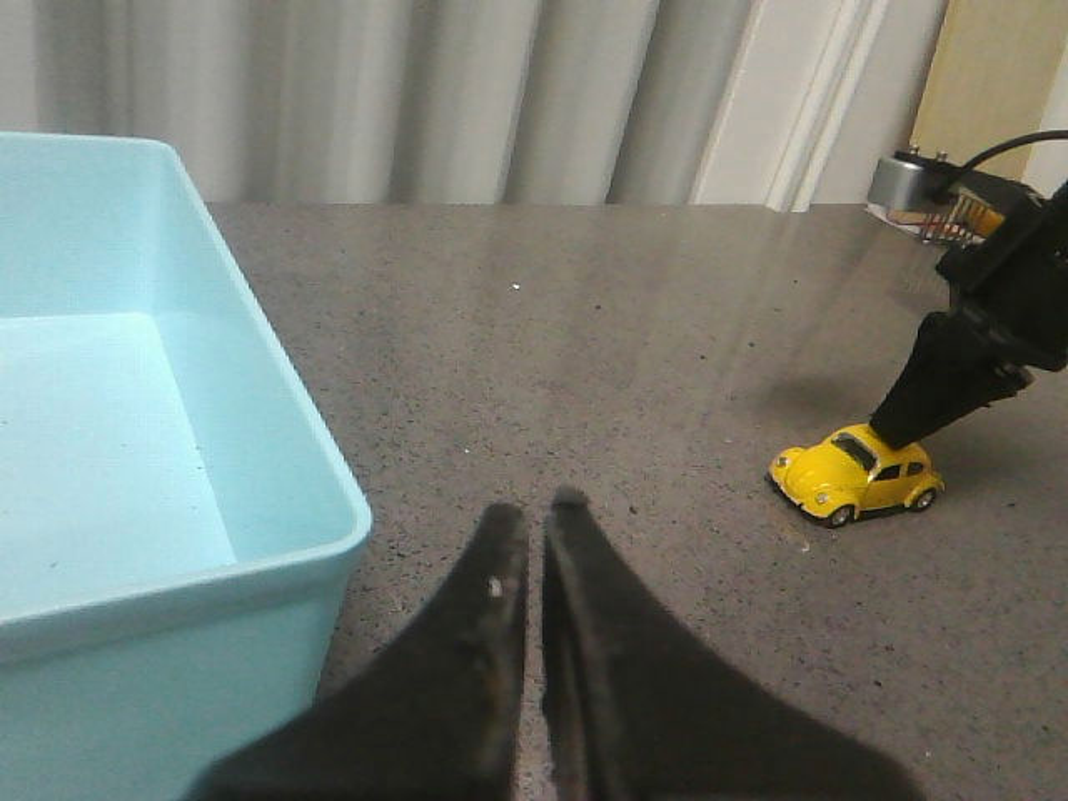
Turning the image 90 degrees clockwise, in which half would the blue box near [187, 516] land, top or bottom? top
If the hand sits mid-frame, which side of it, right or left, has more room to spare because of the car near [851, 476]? left
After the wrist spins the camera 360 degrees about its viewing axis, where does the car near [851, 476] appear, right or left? right
